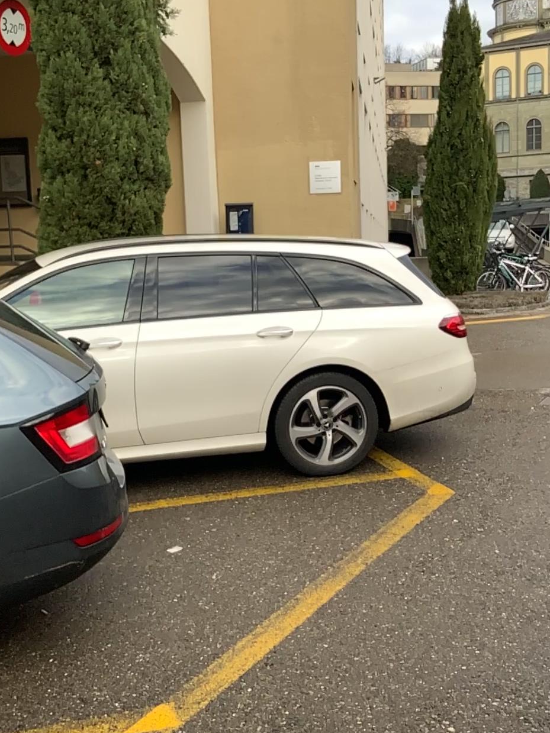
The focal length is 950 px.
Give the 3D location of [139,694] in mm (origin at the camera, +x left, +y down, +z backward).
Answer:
(456, 1107, -3239)

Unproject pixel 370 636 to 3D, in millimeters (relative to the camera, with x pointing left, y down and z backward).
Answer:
(-362, 1027, -3612)

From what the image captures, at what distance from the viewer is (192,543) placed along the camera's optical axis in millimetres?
4583

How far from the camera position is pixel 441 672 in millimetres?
3321

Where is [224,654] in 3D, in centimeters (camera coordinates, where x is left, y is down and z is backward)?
(19, 106, -351)

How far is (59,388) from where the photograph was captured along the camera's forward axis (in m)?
3.67

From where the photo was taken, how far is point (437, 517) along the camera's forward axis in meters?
4.81

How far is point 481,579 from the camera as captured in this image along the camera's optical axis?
4076 millimetres

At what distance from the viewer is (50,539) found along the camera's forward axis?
3.47 meters

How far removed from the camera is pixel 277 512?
499 cm

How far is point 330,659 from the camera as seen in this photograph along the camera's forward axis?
136 inches

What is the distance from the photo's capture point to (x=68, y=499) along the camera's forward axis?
3.47m
